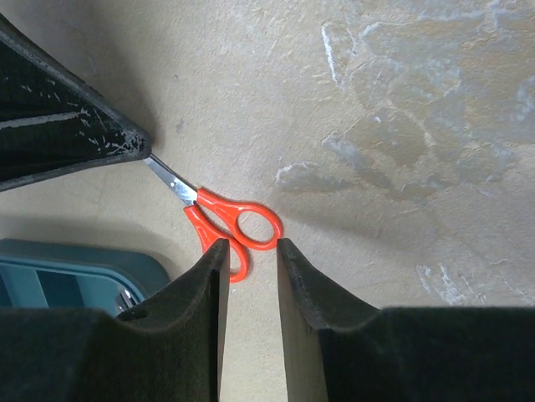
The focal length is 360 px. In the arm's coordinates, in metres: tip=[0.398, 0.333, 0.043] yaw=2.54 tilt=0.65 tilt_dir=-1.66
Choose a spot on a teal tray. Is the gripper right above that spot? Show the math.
Teal tray: pixel (84, 272)
Going straight down, the gripper lands at: (271, 223)
Error right in the picture: about -0.094 m
Error up in the picture: about -0.032 m
Picture right, in the arm's axes = (cos(yaw), sin(yaw)) = (cos(2.54), sin(2.54)) = (-0.824, 0.566)
Picture up, in the arm's axes = (-sin(yaw), cos(yaw)) = (-0.566, -0.824)
Move = error right * picture right + error up * picture up = -0.094 * (-0.824, 0.566) + (-0.032) * (-0.566, -0.824) = (0.096, -0.027) m
Target = tip + move = (0.398, 0.333) + (0.096, -0.027) = (0.494, 0.306) m
Distance to move = sqrt(0.096^2 + (-0.027)^2) = 0.100 m
Lined up (within 0.02 m)? 0.100 >= 0.02, so no
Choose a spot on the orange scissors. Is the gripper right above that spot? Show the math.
Orange scissors: pixel (226, 208)
Going straight down, the gripper lands at: (271, 223)
Error right in the picture: about -0.023 m
Error up in the picture: about 0.004 m
Picture right, in the arm's axes = (cos(yaw), sin(yaw)) = (cos(2.54), sin(2.54)) = (-0.824, 0.566)
Picture up, in the arm's axes = (-sin(yaw), cos(yaw)) = (-0.566, -0.824)
Move = error right * picture right + error up * picture up = -0.023 * (-0.824, 0.566) + 0.004 * (-0.566, -0.824) = (0.017, -0.016) m
Target = tip + move = (0.398, 0.333) + (0.017, -0.016) = (0.415, 0.317) m
Distance to move = sqrt(0.017^2 + (-0.016)^2) = 0.023 m
Lined up (within 0.02 m)? 0.023 >= 0.02, so no
